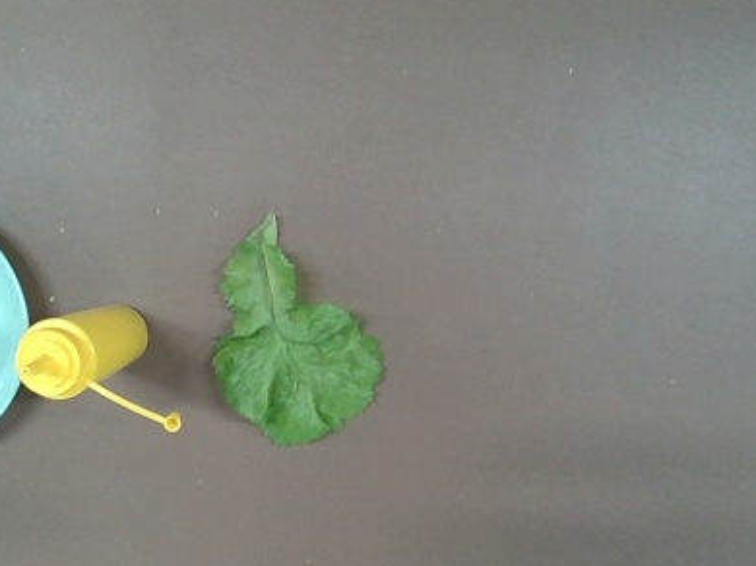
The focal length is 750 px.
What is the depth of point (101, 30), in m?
0.540
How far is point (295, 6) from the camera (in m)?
0.535
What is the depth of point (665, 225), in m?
0.554
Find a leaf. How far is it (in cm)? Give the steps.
Location: (297, 367)
Endpoints: (225, 279), (345, 422)
Apparent size = sqrt((345 - 225)^2 + (422 - 279)^2) = 187 px
True size ≈ 14.1 cm
Distance = focal length * true size / apparent size = 750 * 14.1 / 187 = 56.6 cm
